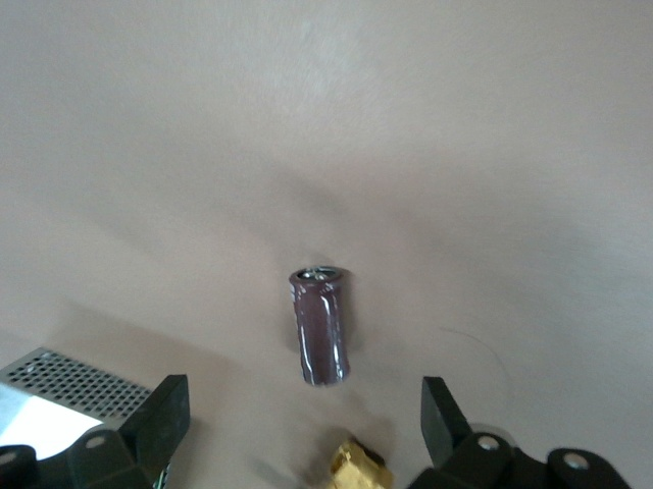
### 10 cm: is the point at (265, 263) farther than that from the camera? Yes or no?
Yes.

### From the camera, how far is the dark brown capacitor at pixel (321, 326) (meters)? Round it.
0.21 m.

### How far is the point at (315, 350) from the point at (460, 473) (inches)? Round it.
5 in.

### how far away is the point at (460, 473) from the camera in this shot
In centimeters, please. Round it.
9 cm.

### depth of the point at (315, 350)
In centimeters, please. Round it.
21 cm.

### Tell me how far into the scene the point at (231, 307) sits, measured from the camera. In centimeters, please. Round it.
25 cm.

